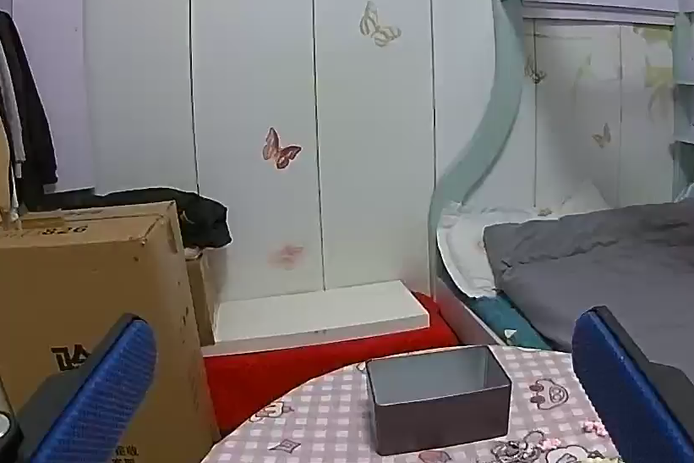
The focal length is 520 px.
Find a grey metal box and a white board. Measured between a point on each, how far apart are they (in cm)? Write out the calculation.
Grey metal box: at (434, 399), depth ≈ 47.2 cm
White board: at (373, 18), depth ≈ 166.8 cm
Difference across the image ≈ 71.7 cm
Depth difference = 166.8 - 47.2 = 119.6 cm
Straight-line distance = √(difference across the image² + depth difference²) = √(71.7² + 119.6²) = 139.4 cm
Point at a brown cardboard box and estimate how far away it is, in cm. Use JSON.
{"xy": [54, 281], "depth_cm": 87.9}
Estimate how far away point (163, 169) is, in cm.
158.9
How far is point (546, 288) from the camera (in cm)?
131.9
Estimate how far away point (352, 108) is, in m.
1.696
